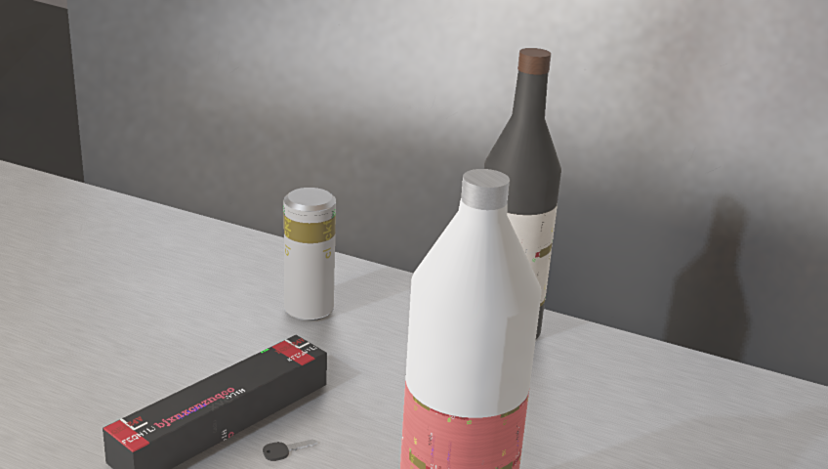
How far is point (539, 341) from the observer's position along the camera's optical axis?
1.072m

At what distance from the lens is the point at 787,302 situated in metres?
1.279

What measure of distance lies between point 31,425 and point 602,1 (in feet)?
2.601

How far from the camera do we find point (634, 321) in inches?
54.44

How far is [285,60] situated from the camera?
146.3 cm

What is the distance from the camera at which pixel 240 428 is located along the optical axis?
0.908 metres

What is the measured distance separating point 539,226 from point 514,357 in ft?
1.128

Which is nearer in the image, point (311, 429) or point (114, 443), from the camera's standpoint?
point (114, 443)

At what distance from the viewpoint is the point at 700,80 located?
4.004ft

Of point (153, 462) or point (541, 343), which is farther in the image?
point (541, 343)

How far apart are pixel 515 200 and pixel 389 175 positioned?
0.494 meters

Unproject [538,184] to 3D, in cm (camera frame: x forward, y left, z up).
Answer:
(98.2, -11.9, 4.8)

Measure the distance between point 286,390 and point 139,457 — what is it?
15.7cm

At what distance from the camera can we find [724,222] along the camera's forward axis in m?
1.274

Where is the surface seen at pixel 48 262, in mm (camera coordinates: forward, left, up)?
(1168, 416, -32)

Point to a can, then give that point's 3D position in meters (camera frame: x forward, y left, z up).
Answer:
(309,253), at (1.044, 0.107, -0.019)

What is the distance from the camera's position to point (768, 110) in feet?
3.936

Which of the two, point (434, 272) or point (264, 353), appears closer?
point (434, 272)

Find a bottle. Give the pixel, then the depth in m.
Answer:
[471,338], 0.661 m
